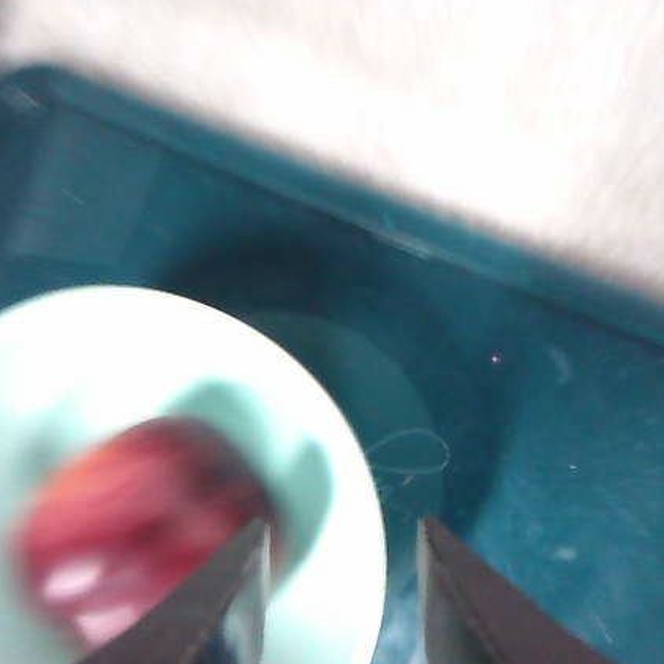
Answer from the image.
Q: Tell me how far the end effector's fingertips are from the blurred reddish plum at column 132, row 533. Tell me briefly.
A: I estimate 2.6 inches.
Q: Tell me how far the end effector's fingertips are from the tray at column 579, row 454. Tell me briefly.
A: I estimate 3.7 inches.
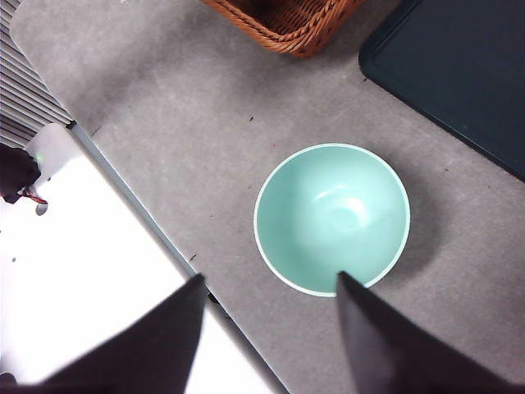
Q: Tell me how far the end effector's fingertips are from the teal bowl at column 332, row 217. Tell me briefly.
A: I estimate 8.4 inches.
